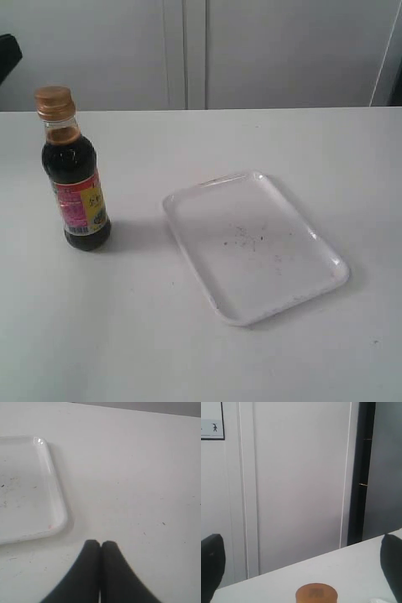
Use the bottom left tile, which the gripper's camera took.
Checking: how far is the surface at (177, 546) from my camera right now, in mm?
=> 342 mm
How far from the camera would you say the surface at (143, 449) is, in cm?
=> 52.5 cm
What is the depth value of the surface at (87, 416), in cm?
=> 63.2 cm
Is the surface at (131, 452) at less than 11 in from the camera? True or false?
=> false
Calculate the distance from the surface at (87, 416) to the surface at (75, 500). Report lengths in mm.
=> 308 mm
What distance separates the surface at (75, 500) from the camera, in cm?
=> 39.4 cm
